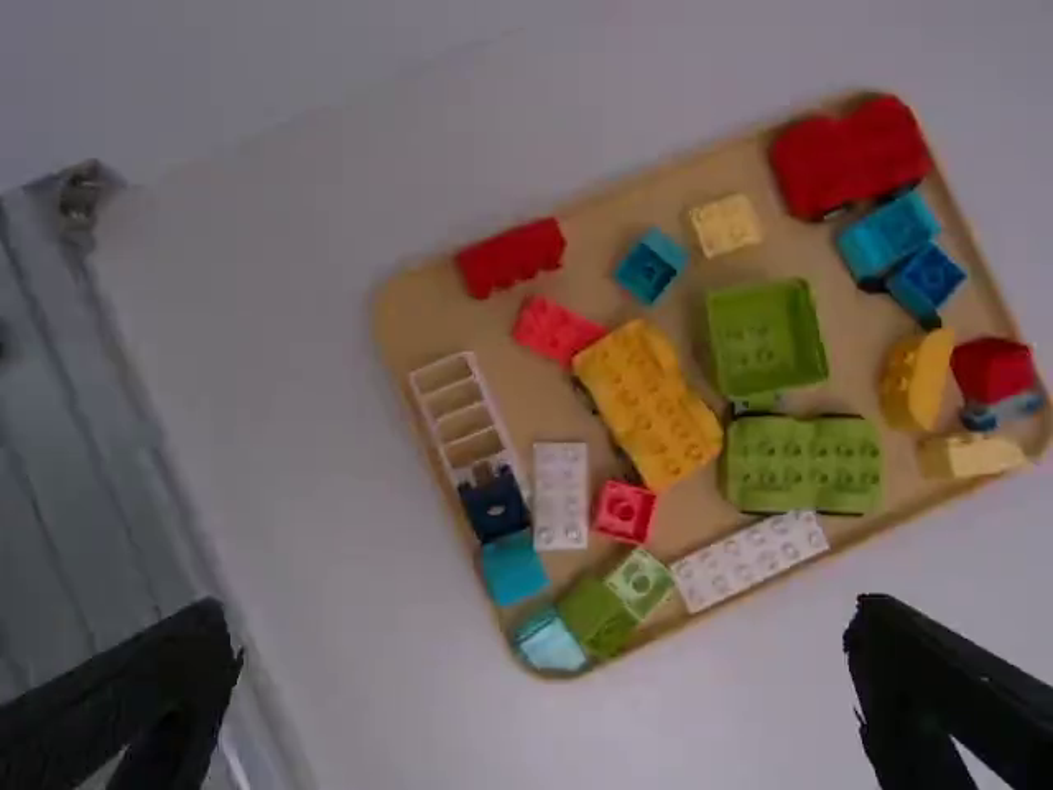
**Depth to the green box, please. Use a full sentence.**
From the viewpoint of this photo, the green box is 39.0 cm away.

**Estimate the true distance between the curved yellow block at column 917, row 379 and the wooden tray at column 431, row 318. Use a full sentence.**
The segment joining the curved yellow block and the wooden tray has a length of 29.7 cm.

**Q: distance between the red blocks at column 558, row 329 and the yellow car at column 650, row 404? Use a full sentence.**
A string stretched from the red blocks to the yellow car would measure 7.2 cm.

**Verify: width of the green box > 3 cm?**
yes

**Could you estimate how far the red blocks is from the camera? Use a full sentence.**
The distance from the camera to the red blocks comes out to 39.6 cm.

**With the gripper opened to 7.5 cm, will the red blocks fit between the fingers?**
yes

